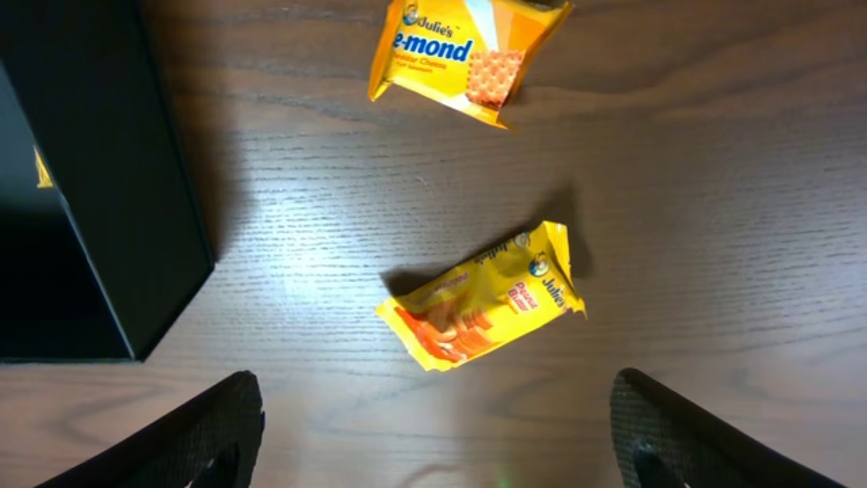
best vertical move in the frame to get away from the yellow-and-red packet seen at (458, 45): down
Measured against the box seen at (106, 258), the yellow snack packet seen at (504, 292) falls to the right in the image.
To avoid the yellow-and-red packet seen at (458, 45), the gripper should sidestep left.
